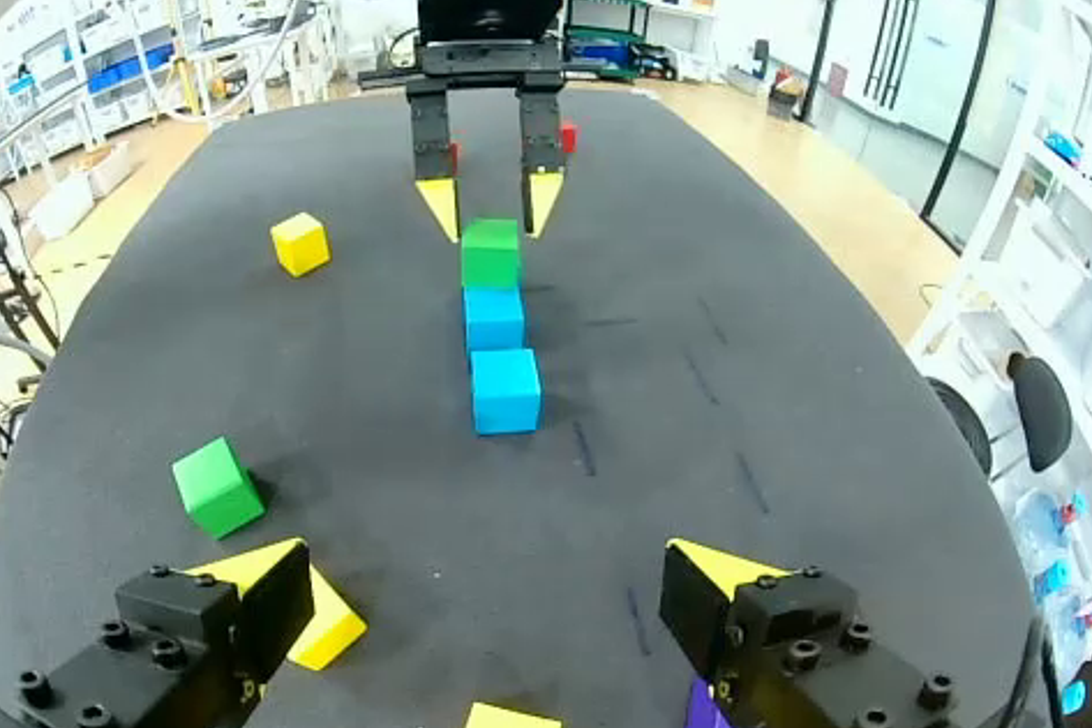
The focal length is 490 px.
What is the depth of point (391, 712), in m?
0.15
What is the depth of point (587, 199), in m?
0.41
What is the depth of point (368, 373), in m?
0.27
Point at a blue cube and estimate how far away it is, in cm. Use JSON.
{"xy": [506, 380], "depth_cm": 22.6}
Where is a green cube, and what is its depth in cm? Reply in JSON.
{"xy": [220, 498], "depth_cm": 18.0}
